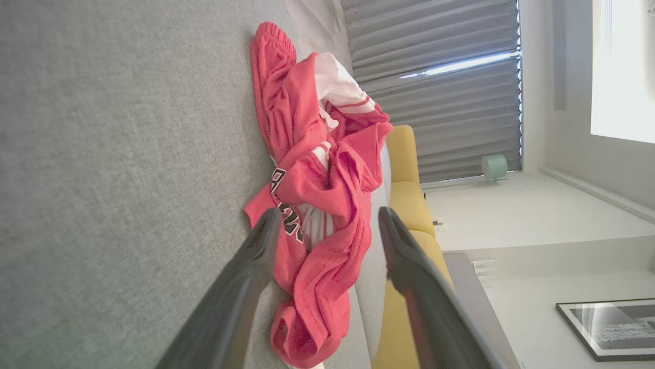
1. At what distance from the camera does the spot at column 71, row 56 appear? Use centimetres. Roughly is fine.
roughly 9 cm
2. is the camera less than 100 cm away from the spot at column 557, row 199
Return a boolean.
false
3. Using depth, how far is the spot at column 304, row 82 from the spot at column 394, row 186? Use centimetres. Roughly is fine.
roughly 258 cm
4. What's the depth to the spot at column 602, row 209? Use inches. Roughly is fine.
roughly 78 in
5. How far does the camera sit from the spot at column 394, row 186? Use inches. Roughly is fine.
roughly 105 in
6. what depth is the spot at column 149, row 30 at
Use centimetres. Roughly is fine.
roughly 13 cm
